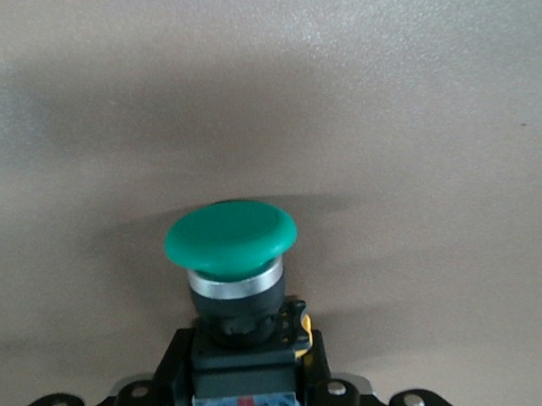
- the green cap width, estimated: 0.038 m
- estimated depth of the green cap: 0.125 m
